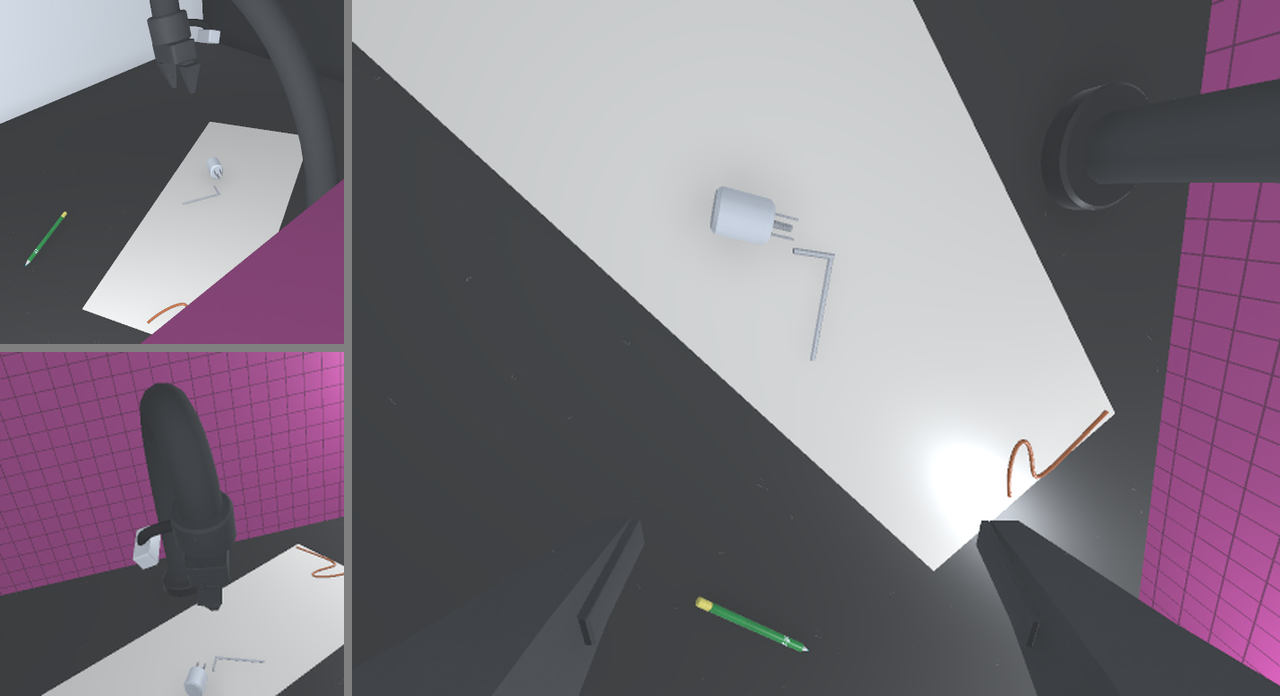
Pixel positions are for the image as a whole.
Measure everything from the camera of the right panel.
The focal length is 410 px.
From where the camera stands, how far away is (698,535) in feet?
1.164

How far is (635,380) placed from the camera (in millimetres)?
296

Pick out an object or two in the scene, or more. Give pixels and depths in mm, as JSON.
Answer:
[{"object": "pen", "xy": [749, 623], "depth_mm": 397}, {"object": "hex key", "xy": [823, 291], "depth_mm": 307}, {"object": "charger", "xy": [745, 216], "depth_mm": 242}]

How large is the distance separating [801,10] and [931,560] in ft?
1.633

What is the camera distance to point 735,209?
240 mm

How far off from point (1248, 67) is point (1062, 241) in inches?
11.63

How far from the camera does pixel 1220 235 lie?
0.479 m

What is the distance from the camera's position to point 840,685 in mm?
476

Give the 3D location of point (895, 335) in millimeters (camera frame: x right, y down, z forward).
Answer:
(66, -10, 341)

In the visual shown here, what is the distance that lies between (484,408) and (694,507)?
168 millimetres

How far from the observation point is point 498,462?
289 mm

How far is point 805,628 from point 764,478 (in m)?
0.200

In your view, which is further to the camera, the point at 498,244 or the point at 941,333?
the point at 941,333

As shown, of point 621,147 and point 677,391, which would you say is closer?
point 621,147

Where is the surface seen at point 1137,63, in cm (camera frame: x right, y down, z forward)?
(25.2, -22.4, 32.1)

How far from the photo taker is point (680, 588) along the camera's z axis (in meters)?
0.368

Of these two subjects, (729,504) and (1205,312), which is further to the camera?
(1205,312)

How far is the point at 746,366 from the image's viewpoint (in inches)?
12.35
